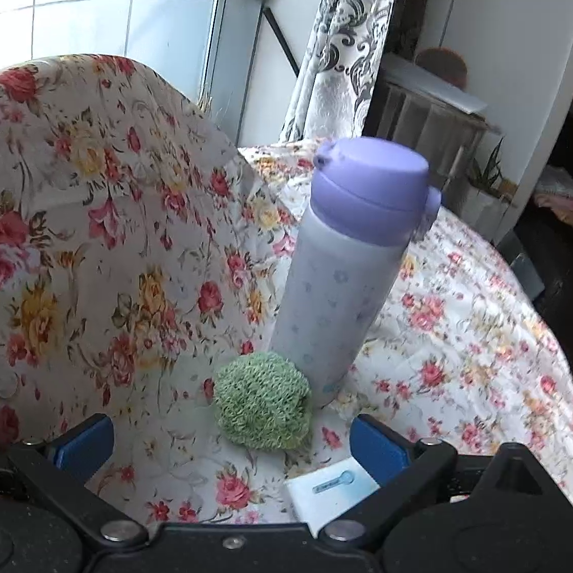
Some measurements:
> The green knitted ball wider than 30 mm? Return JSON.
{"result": true}
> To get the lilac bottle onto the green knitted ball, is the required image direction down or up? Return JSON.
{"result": "down"}
